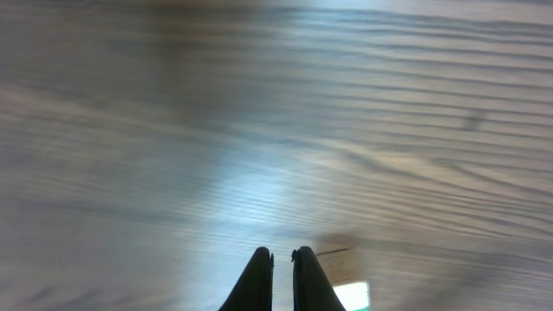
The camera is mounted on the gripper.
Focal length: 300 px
The estimated depth of point <106, 274> from the camera is 8.6 in.
The estimated depth of point <45, 192> from the camera is 7.0 in.
The estimated depth of point <230, 151> from the camera is 6.7 in.
The estimated depth of point <63, 147> from the camera is 6.4 in.
The estimated depth of point <293, 170> from the camera is 7.1 in.
The estimated depth of point <85, 291> from the camera is 8.9 in.
